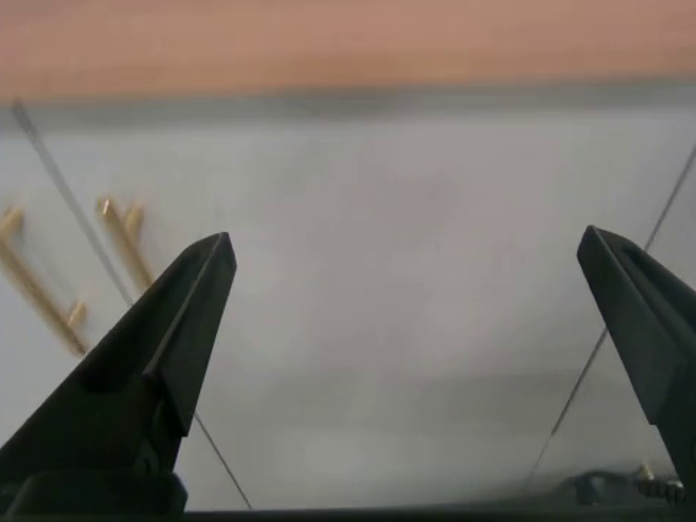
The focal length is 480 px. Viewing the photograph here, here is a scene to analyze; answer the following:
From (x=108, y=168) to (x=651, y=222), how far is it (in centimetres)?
33.1

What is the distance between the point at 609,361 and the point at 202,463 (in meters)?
0.468

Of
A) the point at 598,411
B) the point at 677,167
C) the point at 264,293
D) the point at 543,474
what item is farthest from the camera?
the point at 543,474

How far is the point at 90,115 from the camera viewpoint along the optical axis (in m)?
0.232

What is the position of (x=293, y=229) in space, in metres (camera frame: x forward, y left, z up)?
(0.289, 0.033, 0.019)

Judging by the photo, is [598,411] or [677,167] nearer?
[677,167]

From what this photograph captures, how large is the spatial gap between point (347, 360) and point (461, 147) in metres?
0.221

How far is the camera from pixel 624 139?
245 millimetres

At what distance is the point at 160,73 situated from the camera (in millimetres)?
210

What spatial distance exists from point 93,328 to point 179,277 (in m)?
0.302

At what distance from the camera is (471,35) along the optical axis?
0.197 metres

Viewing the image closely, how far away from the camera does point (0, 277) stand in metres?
0.316

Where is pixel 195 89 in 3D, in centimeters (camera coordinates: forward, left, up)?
(21.8, 7.0, 7.9)

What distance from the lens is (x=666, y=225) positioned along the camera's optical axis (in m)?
0.293

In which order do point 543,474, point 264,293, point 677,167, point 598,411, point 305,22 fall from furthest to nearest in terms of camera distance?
point 543,474
point 598,411
point 264,293
point 677,167
point 305,22

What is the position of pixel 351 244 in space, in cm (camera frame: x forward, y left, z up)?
(29.9, -0.3, 1.1)

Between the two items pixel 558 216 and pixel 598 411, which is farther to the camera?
pixel 598 411

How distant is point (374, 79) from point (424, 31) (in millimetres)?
31

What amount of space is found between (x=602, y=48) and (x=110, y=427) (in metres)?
0.232

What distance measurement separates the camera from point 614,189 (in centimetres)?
27.0

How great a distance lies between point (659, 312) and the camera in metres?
0.089

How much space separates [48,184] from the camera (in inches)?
10.33
